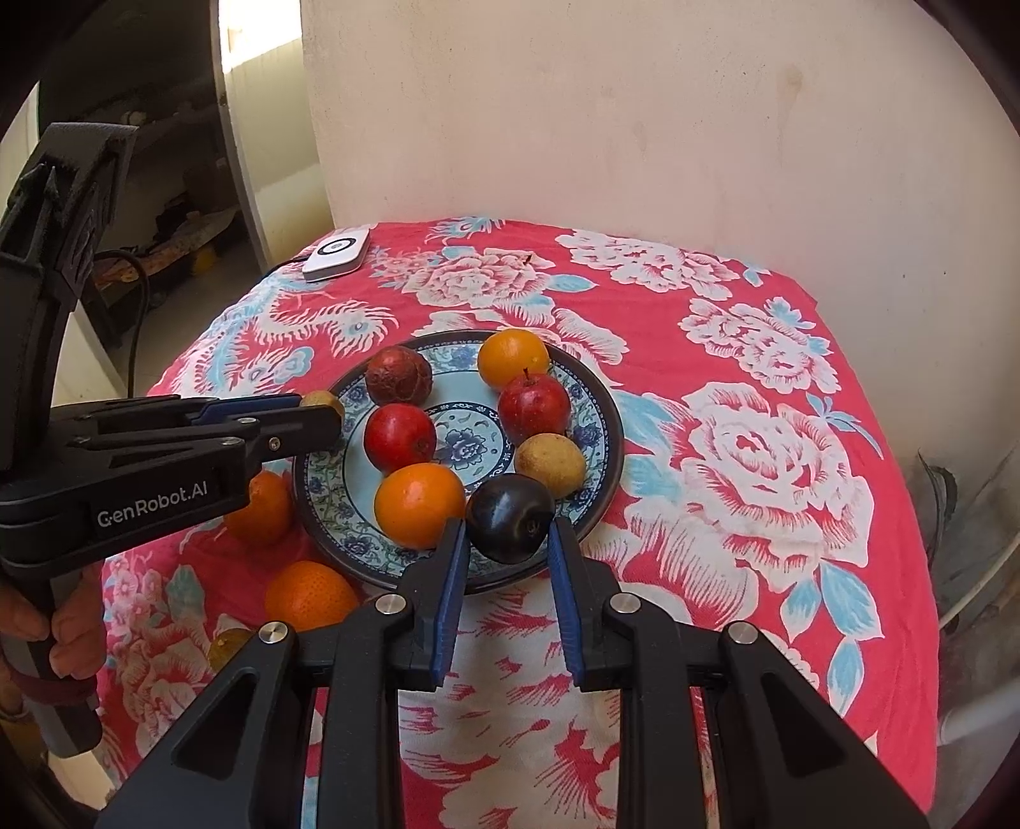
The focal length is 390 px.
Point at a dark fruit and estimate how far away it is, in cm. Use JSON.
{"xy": [508, 516], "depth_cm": 11.0}
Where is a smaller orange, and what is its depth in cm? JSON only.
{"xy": [306, 594], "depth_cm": 10.5}
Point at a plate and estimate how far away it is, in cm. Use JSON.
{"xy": [335, 484], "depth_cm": 16.3}
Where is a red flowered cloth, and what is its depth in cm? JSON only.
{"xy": [763, 502], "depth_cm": 15.2}
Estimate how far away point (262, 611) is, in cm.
12.6
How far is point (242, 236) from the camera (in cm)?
220.4
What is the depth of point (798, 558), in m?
0.131
